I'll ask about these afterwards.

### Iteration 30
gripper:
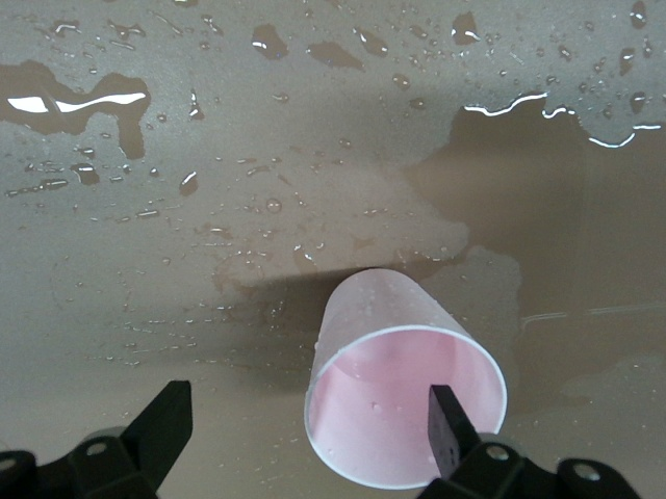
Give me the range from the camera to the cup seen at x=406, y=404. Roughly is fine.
The cup seen at x=406, y=404 lies at roughly 8 inches from the camera.
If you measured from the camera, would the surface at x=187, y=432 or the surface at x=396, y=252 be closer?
The nearer to the camera, of the surface at x=187, y=432 and the surface at x=396, y=252, is the surface at x=187, y=432.
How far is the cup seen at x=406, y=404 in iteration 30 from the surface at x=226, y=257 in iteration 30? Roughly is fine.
distance from the cup seen at x=406, y=404 in iteration 30 to the surface at x=226, y=257 in iteration 30 is roughly 5 inches

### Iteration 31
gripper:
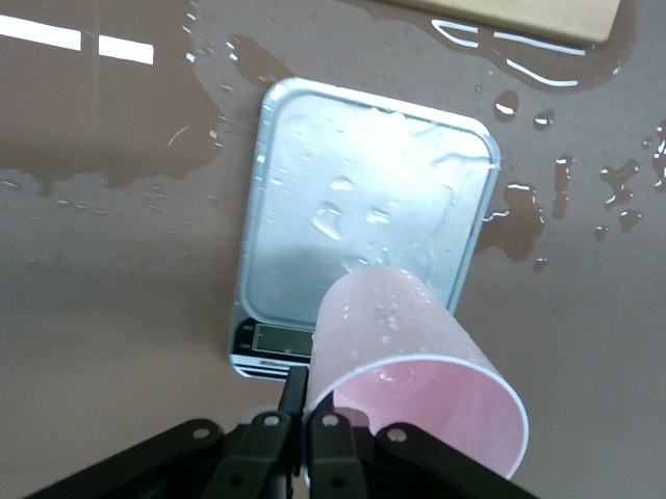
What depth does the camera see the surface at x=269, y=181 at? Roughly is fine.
Looking through the camera, the surface at x=269, y=181 is about 9 inches away.
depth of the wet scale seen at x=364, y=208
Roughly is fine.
The z-distance from the camera to the wet scale seen at x=364, y=208 is 10 inches.

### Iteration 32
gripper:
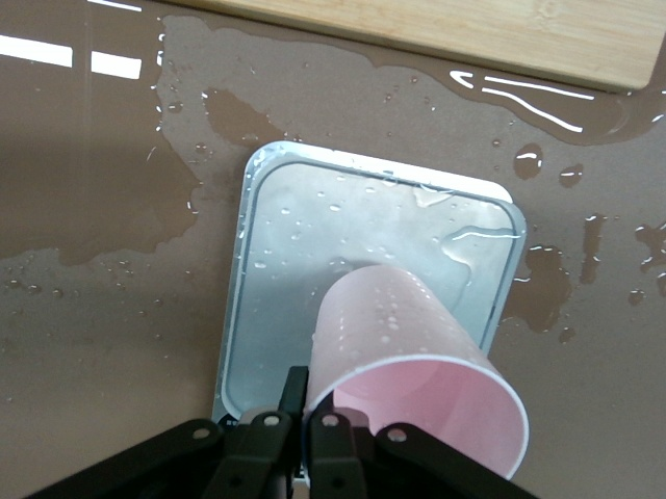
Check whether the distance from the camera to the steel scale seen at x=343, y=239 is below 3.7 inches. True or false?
false
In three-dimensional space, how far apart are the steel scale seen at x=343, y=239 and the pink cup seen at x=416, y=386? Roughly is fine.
Between the steel scale seen at x=343, y=239 and the pink cup seen at x=416, y=386, the distance is 3 inches.
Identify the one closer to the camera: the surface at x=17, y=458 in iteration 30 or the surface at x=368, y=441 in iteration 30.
Of the surface at x=17, y=458 in iteration 30 and the surface at x=368, y=441 in iteration 30, nearest the camera position is the surface at x=17, y=458 in iteration 30.
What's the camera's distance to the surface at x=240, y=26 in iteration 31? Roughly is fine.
Relative to the camera, the surface at x=240, y=26 in iteration 31 sits at a depth of 10 inches.
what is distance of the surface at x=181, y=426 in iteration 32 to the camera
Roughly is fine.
The scene depth at the surface at x=181, y=426 in iteration 32 is 4 inches.
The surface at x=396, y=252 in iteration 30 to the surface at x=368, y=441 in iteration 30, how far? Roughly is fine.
Going straight from the surface at x=396, y=252 in iteration 30 to the surface at x=368, y=441 in iteration 30 covers 4 inches.
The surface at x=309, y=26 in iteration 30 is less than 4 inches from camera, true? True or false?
false
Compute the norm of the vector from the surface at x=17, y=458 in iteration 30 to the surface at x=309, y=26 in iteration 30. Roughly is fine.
The segment joining the surface at x=17, y=458 in iteration 30 and the surface at x=309, y=26 in iteration 30 has a length of 7 inches.
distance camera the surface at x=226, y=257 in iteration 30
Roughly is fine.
The distance between the camera and the surface at x=226, y=257 in iteration 30 comes out to 8 inches.
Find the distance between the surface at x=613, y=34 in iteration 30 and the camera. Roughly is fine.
The scene depth at the surface at x=613, y=34 in iteration 30 is 7 inches.
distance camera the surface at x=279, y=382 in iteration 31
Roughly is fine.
From the look of it, the surface at x=279, y=382 in iteration 31 is 12 inches from the camera.
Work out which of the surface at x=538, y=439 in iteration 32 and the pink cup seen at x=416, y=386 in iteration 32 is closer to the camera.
Comparing how far the surface at x=538, y=439 in iteration 32 and the pink cup seen at x=416, y=386 in iteration 32 are from the camera, the nearer is the pink cup seen at x=416, y=386 in iteration 32.
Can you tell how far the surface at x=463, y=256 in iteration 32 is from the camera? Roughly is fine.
Looking through the camera, the surface at x=463, y=256 in iteration 32 is about 8 inches away.
